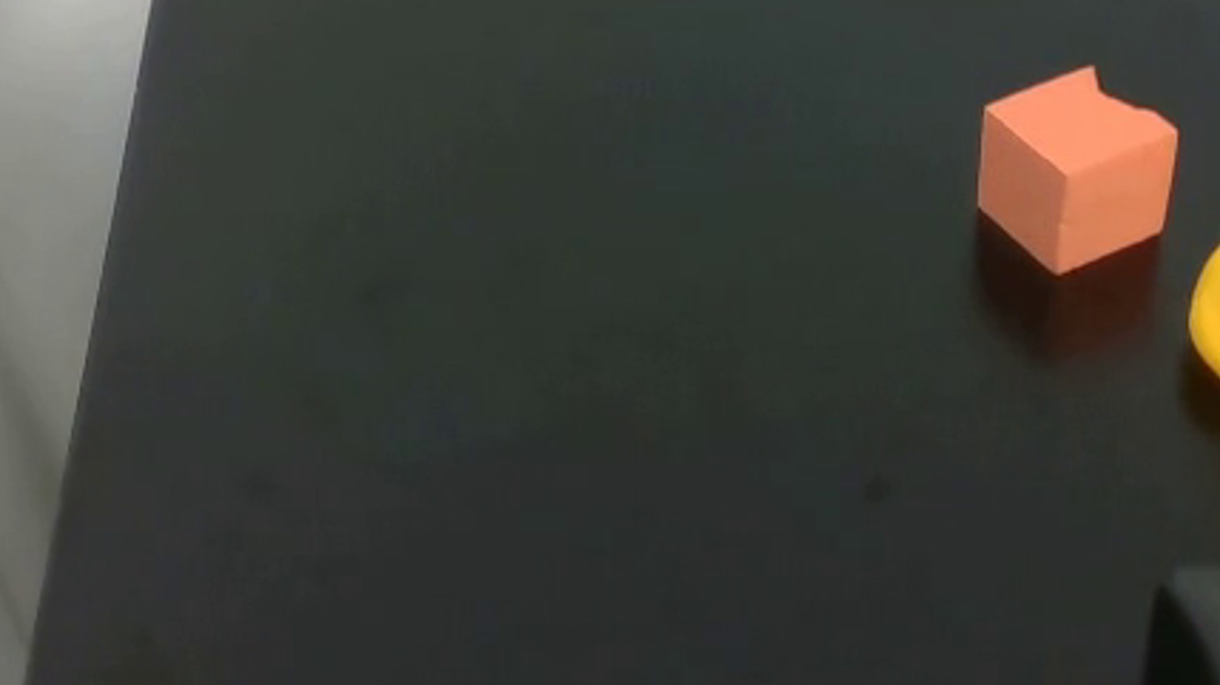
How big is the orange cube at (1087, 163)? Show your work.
True size ≈ 6.0 cm
Opposite edges: (980, 207), (1172, 130)
Apparent size = sqrt((1172 - 980)^2 + (207 - 130)^2) = 207 px
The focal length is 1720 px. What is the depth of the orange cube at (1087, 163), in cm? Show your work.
Distance = focal length * true size / apparent size = 1720 * 6.0 / 207 = 49.9 cm
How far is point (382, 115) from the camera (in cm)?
57.9
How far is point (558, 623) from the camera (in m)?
0.408
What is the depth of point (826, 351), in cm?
47.5
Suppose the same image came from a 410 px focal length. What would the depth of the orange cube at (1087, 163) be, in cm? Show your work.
Distance = focal length * true size / apparent size = 410 * 6.0 / 207 = 11.9 cm
